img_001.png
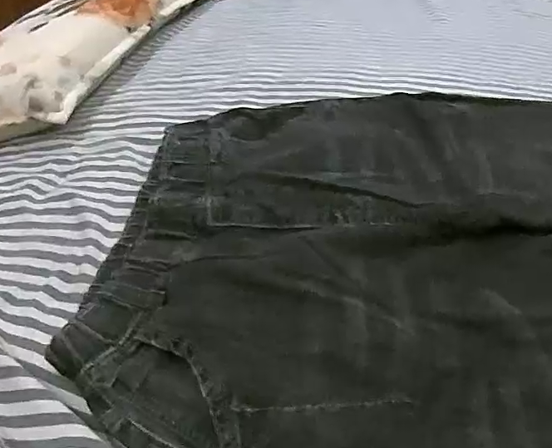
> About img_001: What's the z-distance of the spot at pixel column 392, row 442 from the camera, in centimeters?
23.3 cm
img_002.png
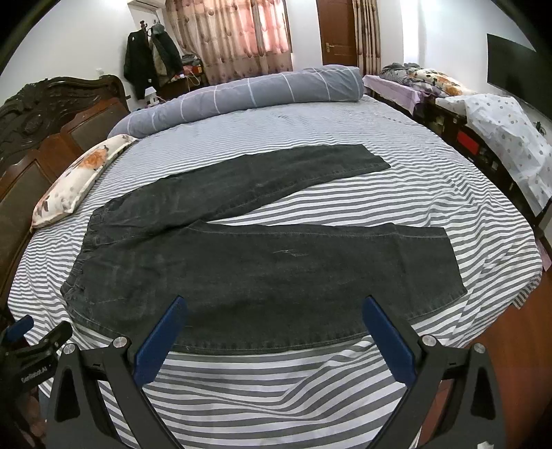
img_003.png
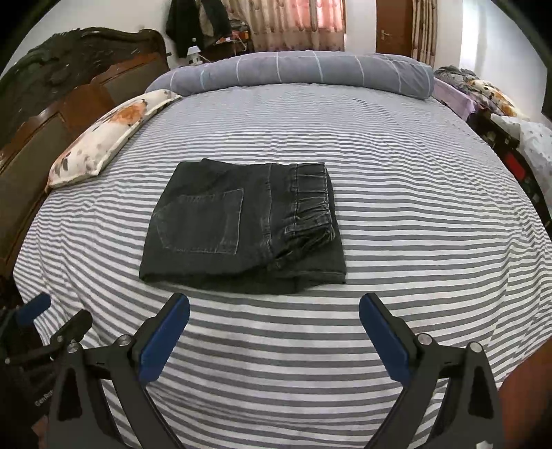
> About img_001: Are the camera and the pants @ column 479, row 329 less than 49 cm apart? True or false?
true
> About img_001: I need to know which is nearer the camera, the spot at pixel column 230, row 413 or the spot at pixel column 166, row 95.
the spot at pixel column 230, row 413
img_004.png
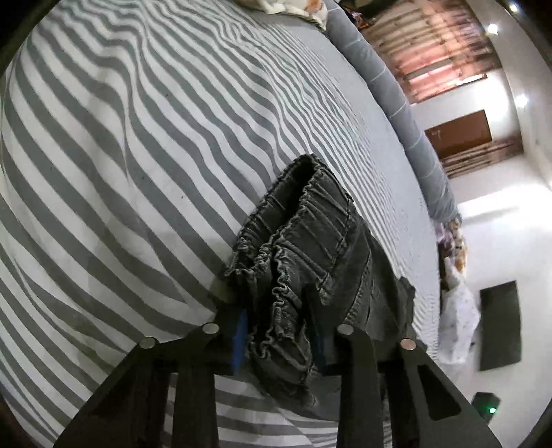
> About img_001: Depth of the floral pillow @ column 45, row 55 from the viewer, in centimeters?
59.3 cm
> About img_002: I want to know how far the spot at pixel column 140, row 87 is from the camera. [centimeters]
145.2 cm
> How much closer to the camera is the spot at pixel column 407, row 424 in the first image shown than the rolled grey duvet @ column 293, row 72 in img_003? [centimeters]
49.8 cm
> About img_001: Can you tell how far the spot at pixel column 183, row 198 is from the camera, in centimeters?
40.3 cm
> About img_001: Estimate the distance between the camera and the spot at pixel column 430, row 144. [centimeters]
43.2 cm
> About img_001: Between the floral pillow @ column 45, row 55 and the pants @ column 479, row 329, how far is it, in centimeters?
60.3 cm
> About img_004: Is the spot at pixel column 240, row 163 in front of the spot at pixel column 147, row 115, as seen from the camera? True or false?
false
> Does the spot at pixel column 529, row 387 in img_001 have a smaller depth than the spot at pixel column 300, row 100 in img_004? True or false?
false
